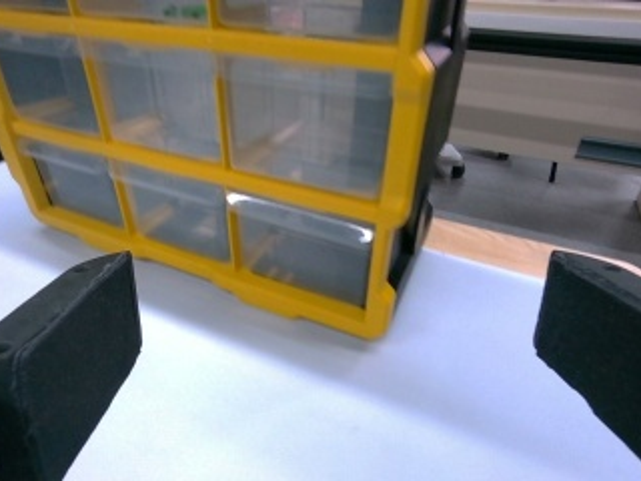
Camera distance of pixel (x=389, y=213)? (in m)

0.269 metres or so.

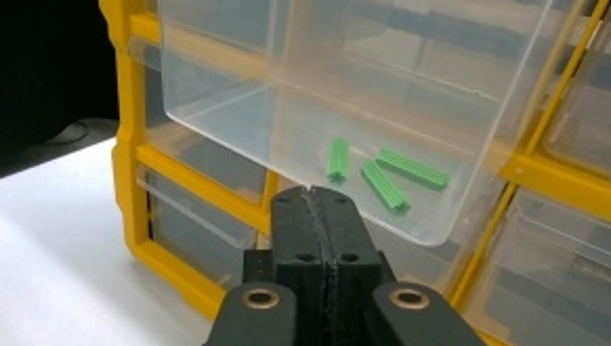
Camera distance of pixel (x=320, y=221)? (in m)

0.108 metres or so.

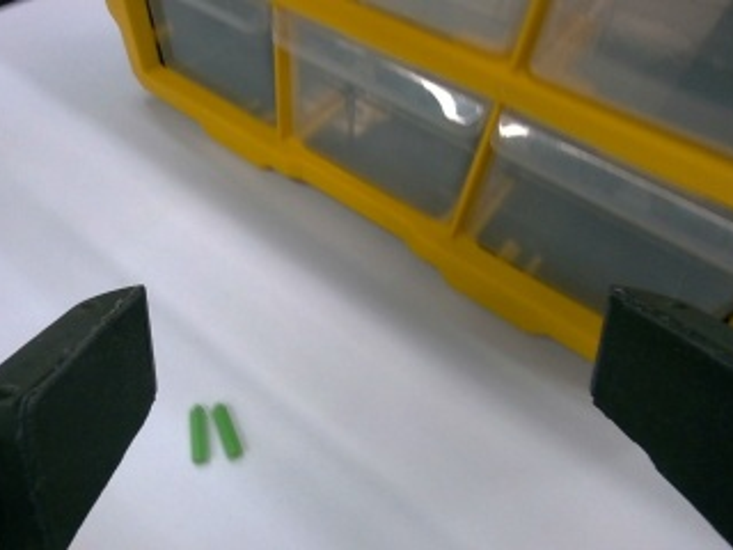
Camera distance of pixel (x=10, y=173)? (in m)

0.297 metres or so.

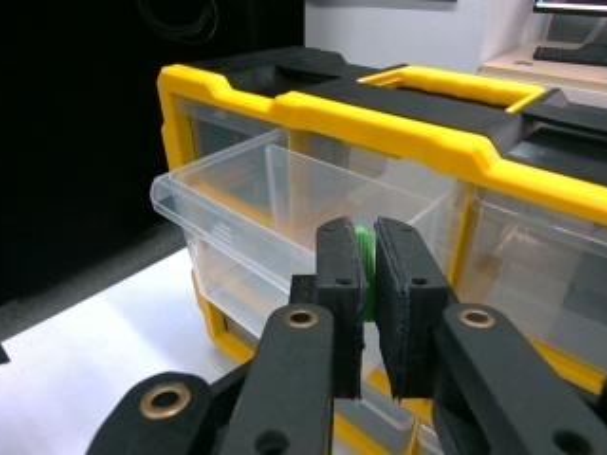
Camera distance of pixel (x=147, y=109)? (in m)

1.394 metres or so.

